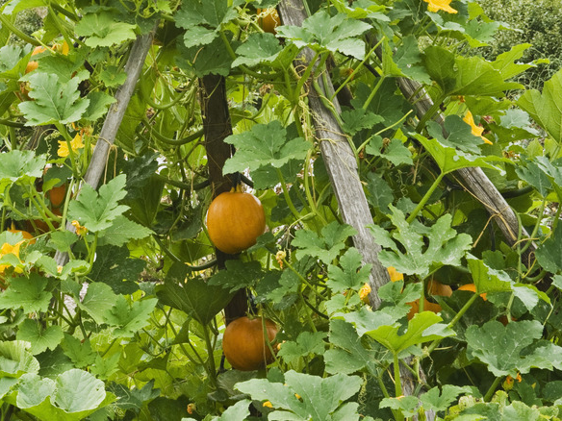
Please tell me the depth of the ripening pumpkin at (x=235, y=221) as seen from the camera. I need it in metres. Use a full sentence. The z-distance from the camera to the ripening pumpkin at (x=235, y=221) is 3.5 metres.
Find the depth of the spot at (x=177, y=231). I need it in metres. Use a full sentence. From the lens, the spot at (x=177, y=231) is about 3.9 metres away.
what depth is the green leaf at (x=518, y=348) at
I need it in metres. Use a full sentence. The distance from the camera to the green leaf at (x=518, y=348) is 2.9 metres.
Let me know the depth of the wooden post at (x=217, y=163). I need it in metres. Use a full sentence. The wooden post at (x=217, y=163) appears at a camera distance of 3.8 metres.
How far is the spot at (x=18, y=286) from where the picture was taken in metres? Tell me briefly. The spot at (x=18, y=286) sits 2.9 metres from the camera.
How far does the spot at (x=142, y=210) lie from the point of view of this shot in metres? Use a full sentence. The picture puts the spot at (x=142, y=210) at a depth of 3.8 metres.
